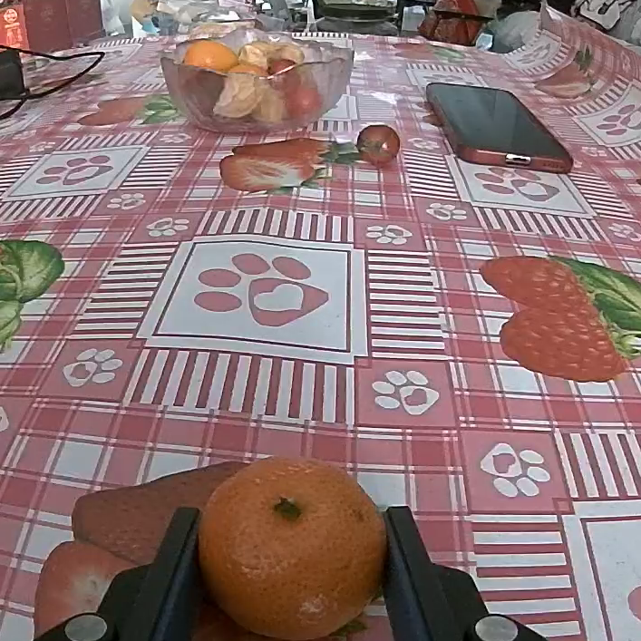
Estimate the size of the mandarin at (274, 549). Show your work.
Real span ≈ 3.5 cm
Opposite edges: (199, 549), (385, 549)
Span in pixels = 385 - 199 = 186 px
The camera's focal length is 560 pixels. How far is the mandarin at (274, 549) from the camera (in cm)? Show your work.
Depth = focal length * real span / span in pixels = 560 * 3.5 / 186 = 10.5 cm
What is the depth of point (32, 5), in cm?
190.8
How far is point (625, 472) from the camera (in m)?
0.139
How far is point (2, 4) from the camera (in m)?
2.186
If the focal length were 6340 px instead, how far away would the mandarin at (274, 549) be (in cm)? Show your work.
Depth = focal length * real span / span in pixels = 6340 * 3.5 / 186 = 119.3 cm
